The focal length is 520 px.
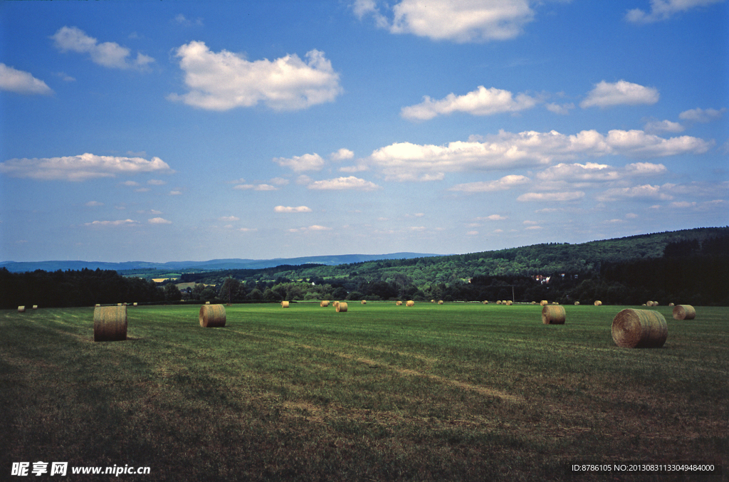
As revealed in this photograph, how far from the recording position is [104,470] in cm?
690

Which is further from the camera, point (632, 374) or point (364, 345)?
point (364, 345)

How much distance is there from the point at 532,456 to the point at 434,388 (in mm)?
4872

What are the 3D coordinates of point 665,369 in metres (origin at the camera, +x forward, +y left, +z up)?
(14.98, -8.71, -3.73)

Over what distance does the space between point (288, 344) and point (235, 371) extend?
7569 mm

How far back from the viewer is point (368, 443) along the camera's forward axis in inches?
317

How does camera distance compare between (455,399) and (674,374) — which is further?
(674,374)

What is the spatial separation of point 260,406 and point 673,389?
9465mm

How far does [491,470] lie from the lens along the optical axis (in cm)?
694

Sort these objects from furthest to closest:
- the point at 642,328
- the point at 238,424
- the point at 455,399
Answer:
the point at 642,328 → the point at 455,399 → the point at 238,424

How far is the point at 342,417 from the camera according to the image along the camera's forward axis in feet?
31.7

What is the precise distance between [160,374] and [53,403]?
12.3ft

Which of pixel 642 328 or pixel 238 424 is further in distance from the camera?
pixel 642 328

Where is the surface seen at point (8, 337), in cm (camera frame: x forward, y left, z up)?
(2716, 1871, -508)

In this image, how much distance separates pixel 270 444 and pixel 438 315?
45718 mm

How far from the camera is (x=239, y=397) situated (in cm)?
1130

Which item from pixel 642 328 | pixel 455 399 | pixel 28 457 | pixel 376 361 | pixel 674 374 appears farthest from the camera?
pixel 642 328

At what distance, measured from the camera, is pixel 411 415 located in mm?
9797

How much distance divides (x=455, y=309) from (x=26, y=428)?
64865mm

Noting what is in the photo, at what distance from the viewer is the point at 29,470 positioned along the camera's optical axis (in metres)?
6.92

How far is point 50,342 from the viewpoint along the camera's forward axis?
24.1 meters

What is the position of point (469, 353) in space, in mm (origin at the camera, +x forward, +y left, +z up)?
(18922, -3841, -4115)

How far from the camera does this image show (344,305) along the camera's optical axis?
60.4 meters
